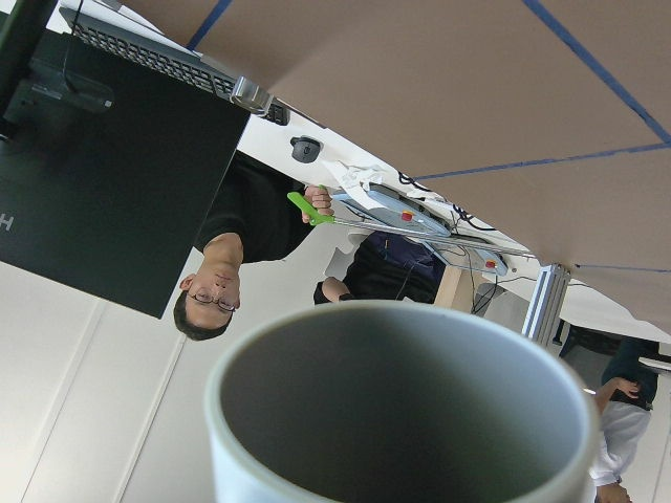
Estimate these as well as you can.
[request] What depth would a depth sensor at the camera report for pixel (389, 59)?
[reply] Approximately 0.505 meters.
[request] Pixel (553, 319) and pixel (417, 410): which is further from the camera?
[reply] Pixel (553, 319).
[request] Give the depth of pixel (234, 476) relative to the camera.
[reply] Approximately 0.090 meters.
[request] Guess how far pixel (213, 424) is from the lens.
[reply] Approximately 0.102 meters.
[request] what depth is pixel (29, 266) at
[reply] Approximately 0.617 meters.
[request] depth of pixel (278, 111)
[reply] Approximately 0.968 meters.
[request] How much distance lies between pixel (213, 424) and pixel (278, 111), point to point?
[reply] Approximately 0.925 meters.
